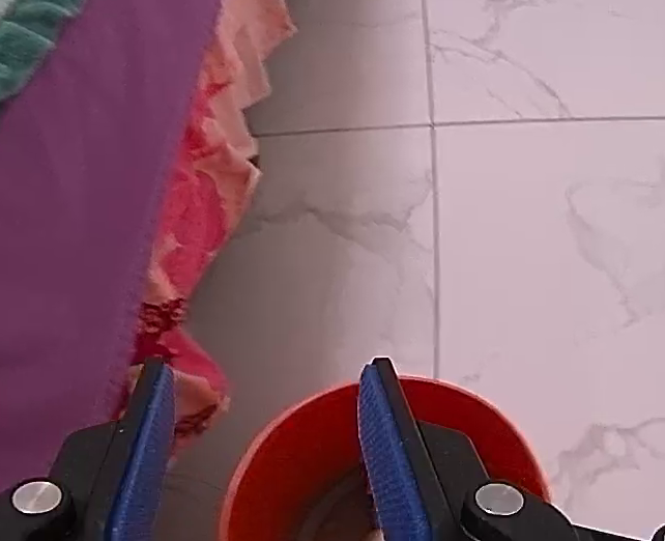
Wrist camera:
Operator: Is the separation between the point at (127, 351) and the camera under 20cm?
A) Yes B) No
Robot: B
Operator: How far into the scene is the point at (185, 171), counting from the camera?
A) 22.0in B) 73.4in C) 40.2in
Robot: A
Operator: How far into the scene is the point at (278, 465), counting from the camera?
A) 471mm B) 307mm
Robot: A
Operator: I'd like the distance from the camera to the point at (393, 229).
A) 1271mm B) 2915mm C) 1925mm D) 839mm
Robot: D
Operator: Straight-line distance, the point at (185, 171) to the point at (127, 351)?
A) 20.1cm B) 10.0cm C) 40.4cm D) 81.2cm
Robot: A
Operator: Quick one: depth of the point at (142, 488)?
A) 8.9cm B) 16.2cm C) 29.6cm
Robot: A
